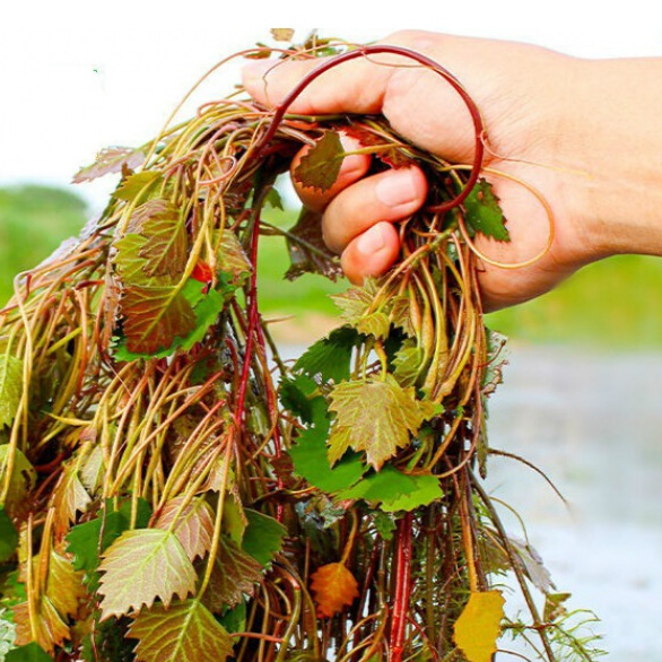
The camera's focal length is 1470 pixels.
The picture puts the curved red stem seen at 408,55 at a depth of 0.543 m.
The estimated distance from the spot at pixel 210,521 to the spot at pixel 251,554 is 0.023 m.
In this image, the depth of the bunch of aquatic plants seen at 224,532 is roughly 0.542 m.
